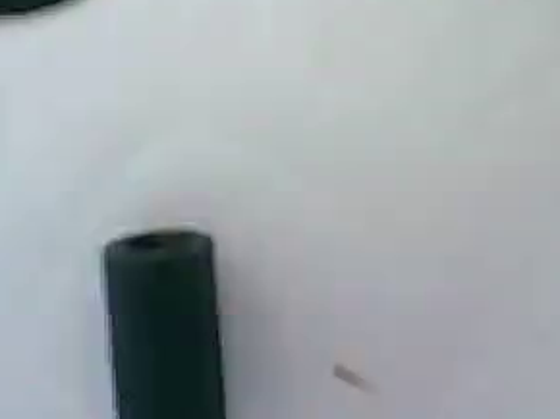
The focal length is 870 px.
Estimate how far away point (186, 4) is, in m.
0.333
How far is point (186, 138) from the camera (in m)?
0.321
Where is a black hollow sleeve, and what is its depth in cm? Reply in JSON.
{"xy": [157, 273], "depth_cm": 29.0}
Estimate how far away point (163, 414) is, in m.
0.284
